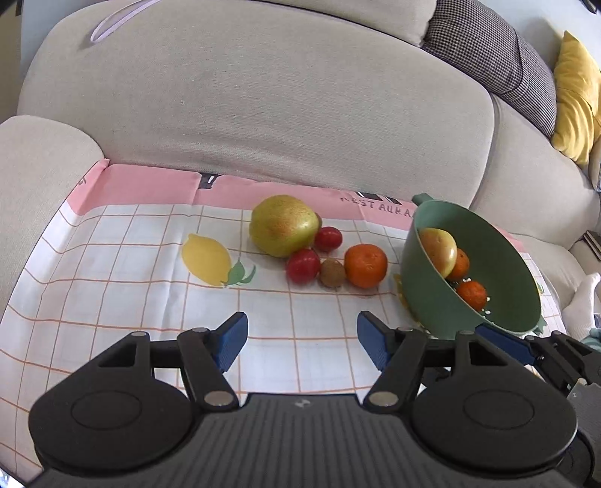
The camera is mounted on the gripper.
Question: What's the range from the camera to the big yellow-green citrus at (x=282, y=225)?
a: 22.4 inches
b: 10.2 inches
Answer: b

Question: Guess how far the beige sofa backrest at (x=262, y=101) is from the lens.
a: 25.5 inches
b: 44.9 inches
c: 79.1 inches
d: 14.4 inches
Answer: d

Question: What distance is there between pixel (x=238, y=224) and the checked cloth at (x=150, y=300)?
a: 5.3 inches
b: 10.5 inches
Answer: a

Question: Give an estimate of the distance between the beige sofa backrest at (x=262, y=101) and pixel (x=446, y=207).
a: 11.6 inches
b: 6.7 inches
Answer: a

